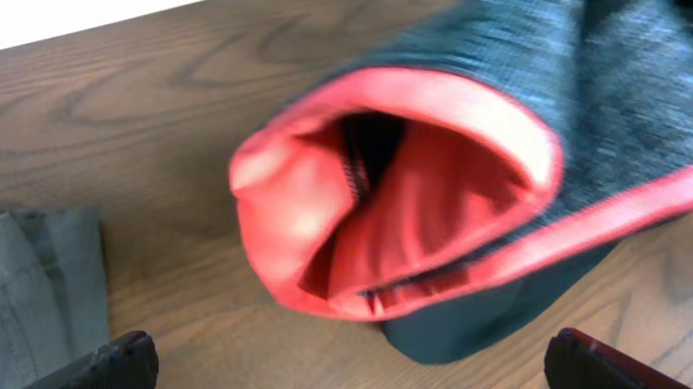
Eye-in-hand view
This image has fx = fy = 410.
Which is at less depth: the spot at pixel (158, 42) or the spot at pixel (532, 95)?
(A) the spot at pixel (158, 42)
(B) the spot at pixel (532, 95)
B
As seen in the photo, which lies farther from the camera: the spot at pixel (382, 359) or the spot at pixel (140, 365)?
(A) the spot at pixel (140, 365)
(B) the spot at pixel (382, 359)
B
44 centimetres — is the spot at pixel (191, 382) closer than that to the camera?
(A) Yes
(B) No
A
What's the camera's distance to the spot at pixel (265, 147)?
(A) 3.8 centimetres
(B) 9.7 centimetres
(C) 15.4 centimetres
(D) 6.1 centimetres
B
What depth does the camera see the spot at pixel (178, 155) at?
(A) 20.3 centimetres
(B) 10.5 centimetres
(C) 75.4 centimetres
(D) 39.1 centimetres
D
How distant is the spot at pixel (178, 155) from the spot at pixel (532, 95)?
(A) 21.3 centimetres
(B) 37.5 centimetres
B
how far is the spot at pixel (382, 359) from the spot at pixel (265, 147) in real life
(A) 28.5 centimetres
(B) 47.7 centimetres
A
